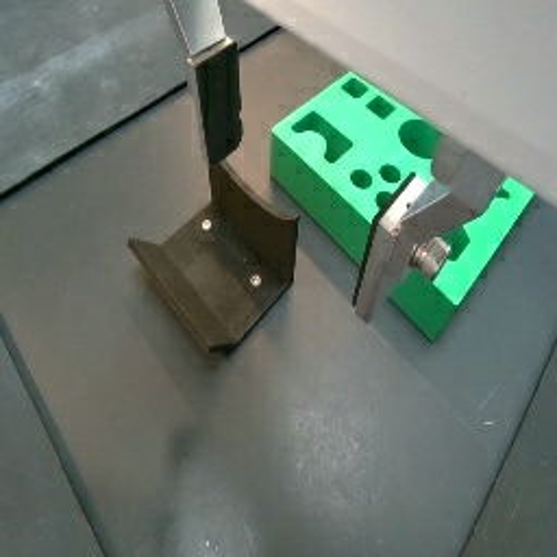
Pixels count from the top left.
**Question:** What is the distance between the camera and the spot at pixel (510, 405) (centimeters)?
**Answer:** 29 cm.

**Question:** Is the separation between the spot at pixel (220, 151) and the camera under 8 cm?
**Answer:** No.

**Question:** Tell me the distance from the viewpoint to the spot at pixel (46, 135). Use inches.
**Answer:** 16 in.

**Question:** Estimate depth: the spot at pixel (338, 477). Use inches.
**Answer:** 10 in.

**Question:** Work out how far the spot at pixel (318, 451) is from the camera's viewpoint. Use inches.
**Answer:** 11 in.

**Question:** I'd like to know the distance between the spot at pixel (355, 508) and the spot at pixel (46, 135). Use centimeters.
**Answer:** 45 cm.

